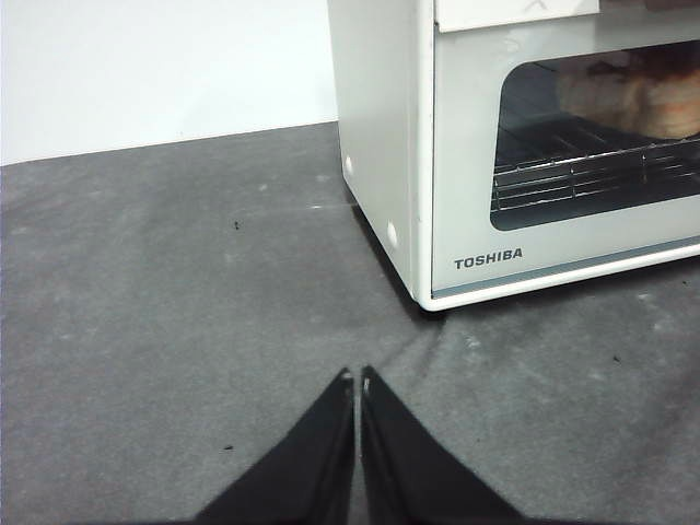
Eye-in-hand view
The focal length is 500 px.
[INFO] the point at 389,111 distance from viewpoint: 265 millimetres.
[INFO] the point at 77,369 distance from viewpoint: 305 millimetres.
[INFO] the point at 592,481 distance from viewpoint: 221 millimetres.
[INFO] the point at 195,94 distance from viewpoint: 631 millimetres.
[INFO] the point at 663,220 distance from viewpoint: 300 millimetres.
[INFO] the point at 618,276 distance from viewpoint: 347 millimetres.
